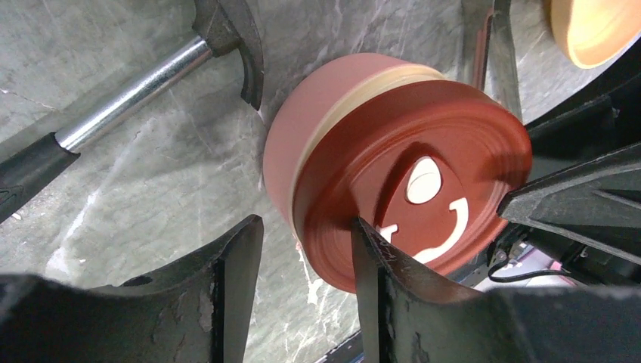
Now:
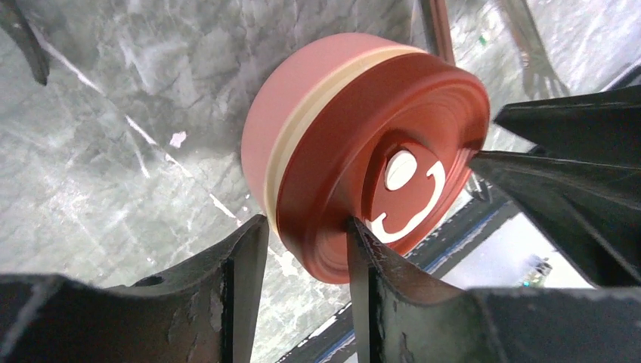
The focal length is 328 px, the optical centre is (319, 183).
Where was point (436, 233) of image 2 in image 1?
hidden
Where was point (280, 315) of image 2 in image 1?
[288, 344]
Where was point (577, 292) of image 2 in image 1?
on the gripper
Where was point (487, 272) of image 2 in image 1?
hidden
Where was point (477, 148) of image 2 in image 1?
moved
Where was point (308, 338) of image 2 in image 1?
out of view
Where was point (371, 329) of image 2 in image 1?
on the gripper
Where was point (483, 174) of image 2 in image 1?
moved
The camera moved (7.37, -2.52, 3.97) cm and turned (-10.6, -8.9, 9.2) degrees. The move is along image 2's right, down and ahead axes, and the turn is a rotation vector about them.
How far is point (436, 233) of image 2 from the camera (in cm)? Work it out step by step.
Match in image 1: hidden, so can't triangulate
Depth ≈ 35.5 cm
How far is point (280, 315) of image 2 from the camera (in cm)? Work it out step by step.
Match in image 1: (288, 344)
Lens distortion: small
Corrected for the turn = (288, 344) rotated by (10.6, 8.9, -9.2) degrees = (359, 273)
Disparity in x = 359 - 280 = 79 px
Pixels from centre = 359 - 319 = 40 px
Depth = (focal length × move right - pixels from centre × move ahead) / disparity = (328 × 7.37 - 40 × 3.97) / 79 = (2417.36 - 158.8) / 79 = 2258.56 / 79 = 28.6 cm
